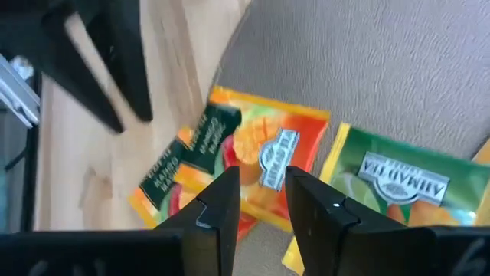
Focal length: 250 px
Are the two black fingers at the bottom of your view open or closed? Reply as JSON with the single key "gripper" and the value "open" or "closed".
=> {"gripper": "open"}
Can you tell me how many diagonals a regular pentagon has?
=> A regular pentagon has five diagonals.
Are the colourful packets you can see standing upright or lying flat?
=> Lying flat
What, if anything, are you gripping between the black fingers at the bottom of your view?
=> I don't appear to be gripping anything between those fingers.
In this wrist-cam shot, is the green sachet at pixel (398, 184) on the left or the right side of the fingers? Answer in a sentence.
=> To bring the tool in line with the green sachet at pixel (398, 184), nudge it right.
